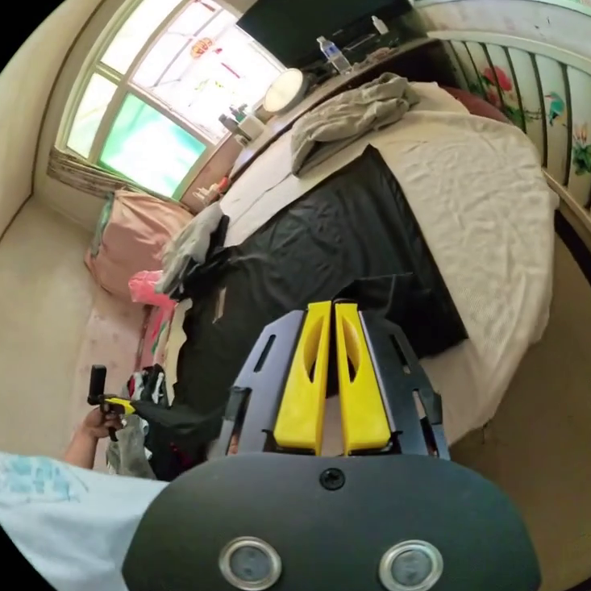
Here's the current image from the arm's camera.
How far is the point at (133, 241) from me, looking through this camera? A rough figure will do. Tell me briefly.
Depth: 1.8 meters.
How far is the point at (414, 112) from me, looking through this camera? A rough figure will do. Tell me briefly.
Depth: 0.4 meters.
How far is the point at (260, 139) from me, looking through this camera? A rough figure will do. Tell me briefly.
Depth: 1.2 meters.
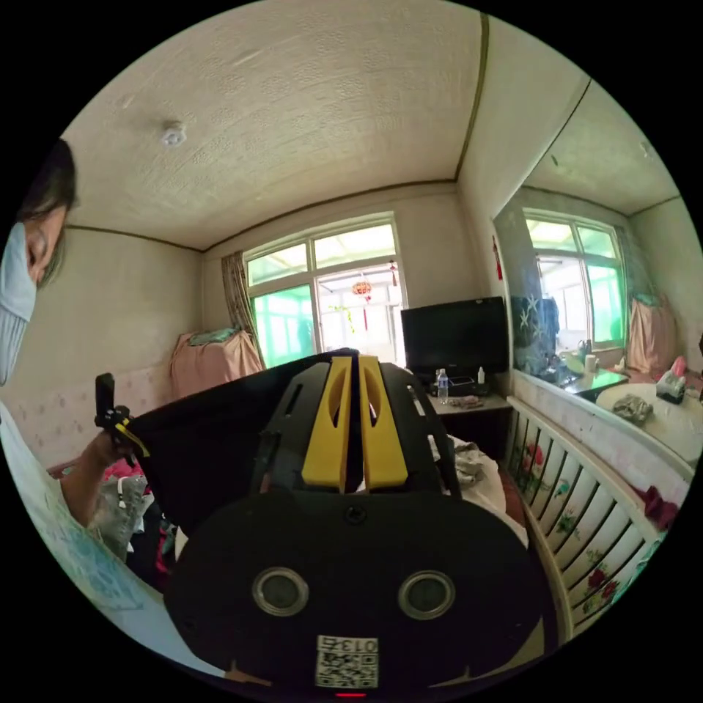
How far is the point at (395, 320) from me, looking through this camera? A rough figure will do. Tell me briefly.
Depth: 2.1 meters.
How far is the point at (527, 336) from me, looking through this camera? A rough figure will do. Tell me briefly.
Depth: 1.0 meters.
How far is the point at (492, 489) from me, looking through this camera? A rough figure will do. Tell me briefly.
Depth: 0.6 meters.
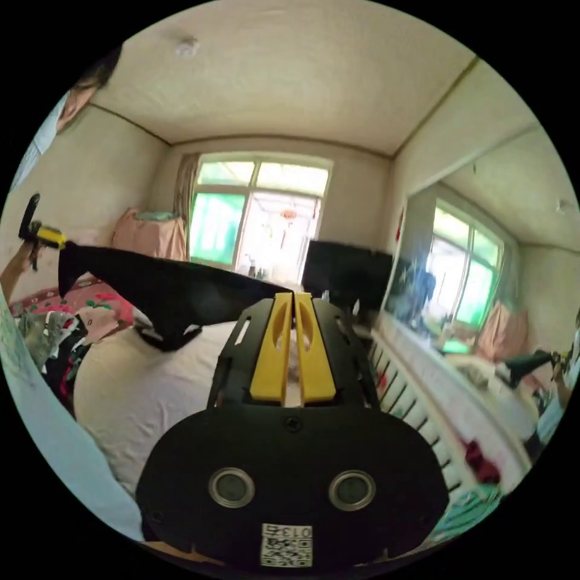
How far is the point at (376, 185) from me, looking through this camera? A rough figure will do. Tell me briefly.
Depth: 1.6 meters.
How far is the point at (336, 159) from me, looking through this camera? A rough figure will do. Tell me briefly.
Depth: 1.6 meters.
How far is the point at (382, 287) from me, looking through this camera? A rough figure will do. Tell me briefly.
Depth: 1.5 meters.
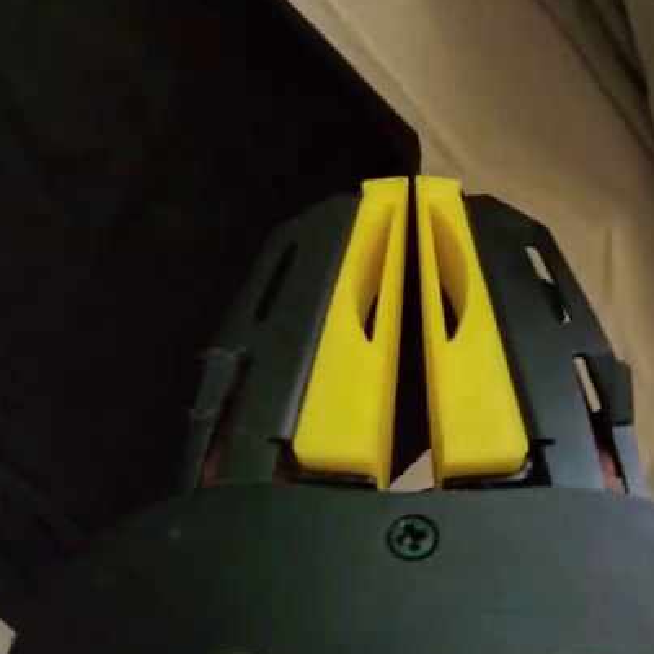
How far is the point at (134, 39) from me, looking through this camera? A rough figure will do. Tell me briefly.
Depth: 0.2 meters.
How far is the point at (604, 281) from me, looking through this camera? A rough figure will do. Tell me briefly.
Depth: 0.2 meters.
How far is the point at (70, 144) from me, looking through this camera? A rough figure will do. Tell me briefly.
Depth: 0.2 meters.
